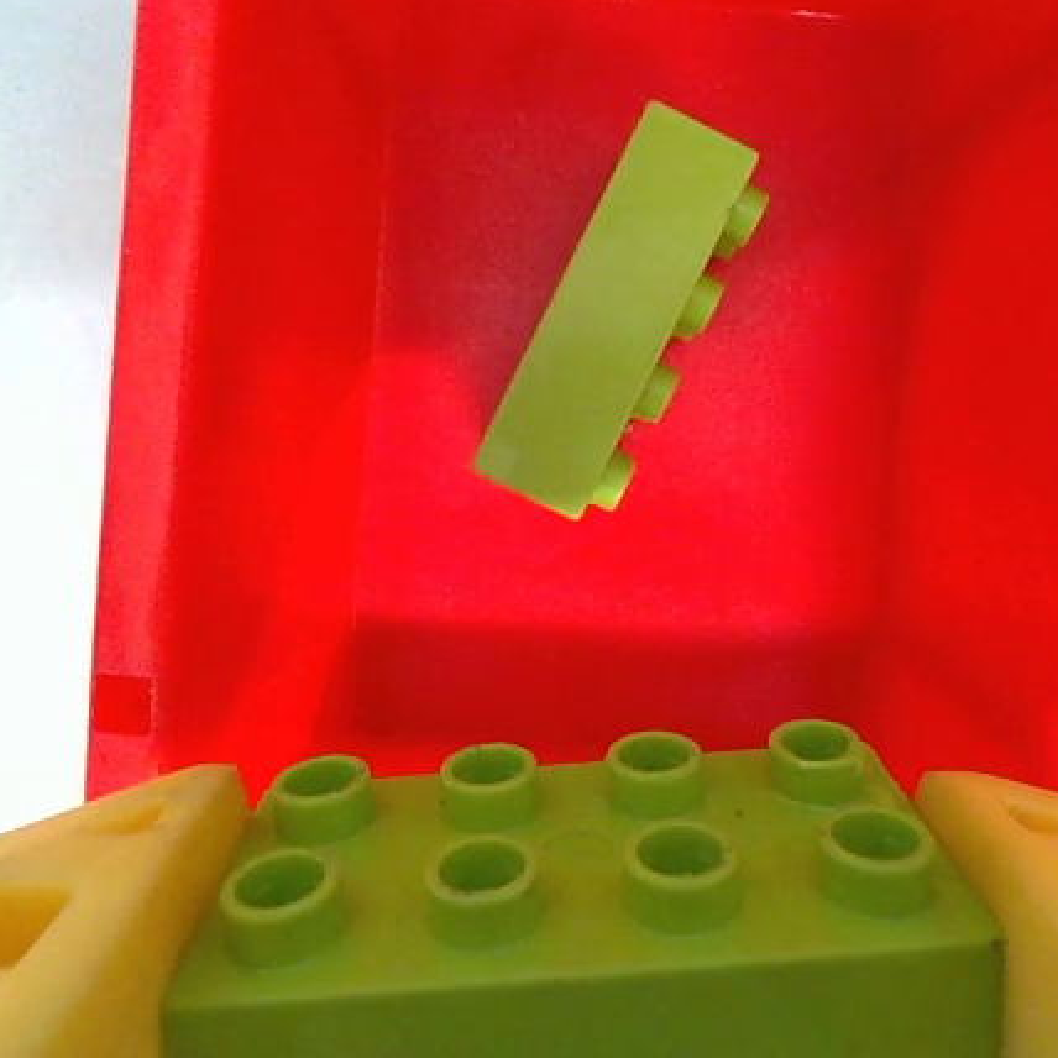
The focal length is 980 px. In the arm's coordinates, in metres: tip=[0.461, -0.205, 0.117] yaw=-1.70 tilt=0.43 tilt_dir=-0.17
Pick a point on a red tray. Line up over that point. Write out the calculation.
Red tray: pixel (960, 490)
Where the gripper would land: (590, 825)
Error right in the picture ≈ 0.058 m
Error up in the picture ≈ 0.029 m
Picture right, in the arm's axes = (cos(yaw), sin(yaw)) = (cos(-1.70), sin(-1.70)) = (-0.129, -0.992)
Picture up, in the arm's axes = (-sin(yaw), cos(yaw)) = (0.992, -0.129)
Move = error right × picture right + error up × picture up = 0.058 × (-0.129, -0.992) + 0.029 × (0.992, -0.129) = (0.021, -0.061) m
Goal = tip + move = (0.461, -0.205) + (0.021, -0.061) = (0.482, -0.266) m
Distance to move = √(0.021² + (-0.061)²) = 0.065 m
Lined up to begin with (within 0.02 m)? 0.065 ≥ 0.02, so no
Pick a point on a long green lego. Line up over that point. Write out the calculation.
Long green lego: pixel (681, 203)
Where the gripper would land: (590, 825)
Error right in the picture ≈ 0.016 m
Error up in the picture ≈ 0.073 m
Picture right, in the arm's axes = (cos(yaw), sin(yaw)) = (cos(-1.70), sin(-1.70)) = (-0.129, -0.992)
Picture up, in the arm's axes = (-sin(yaw), cos(yaw)) = (0.992, -0.129)
Move = error right × picture right + error up × picture up = 0.016 × (-0.129, -0.992) + 0.073 × (0.992, -0.129) = (0.070, -0.025) m
Goal = tip + move = (0.461, -0.205) + (0.070, -0.025) = (0.531, -0.230) m
Distance to move = √(0.070² + (-0.025)²) = 0.074 m
Lined up to begin with (within 0.02 m)? 0.074 ≥ 0.02, so no
